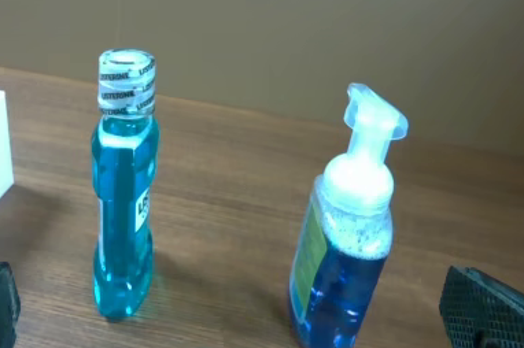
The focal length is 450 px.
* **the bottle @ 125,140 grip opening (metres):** 0.03
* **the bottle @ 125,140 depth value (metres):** 0.24
